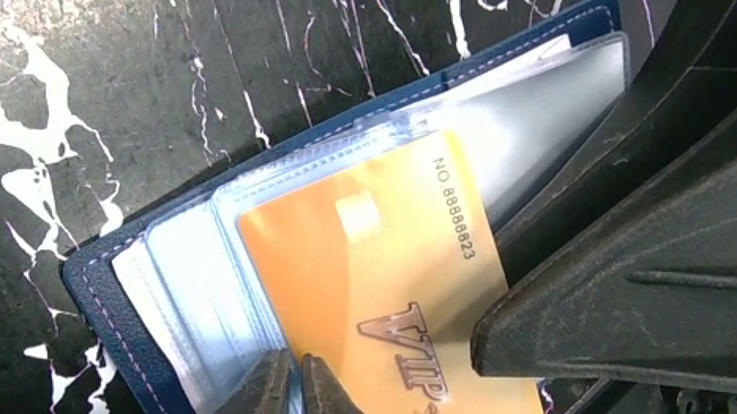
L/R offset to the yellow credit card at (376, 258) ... Right: 2.0 centimetres.
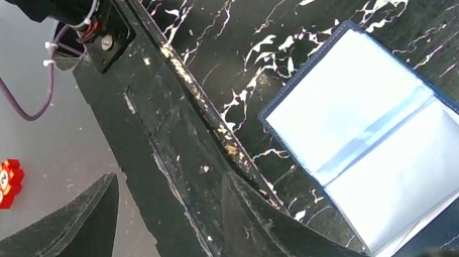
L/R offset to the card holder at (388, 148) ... Right: 14.5 centimetres.
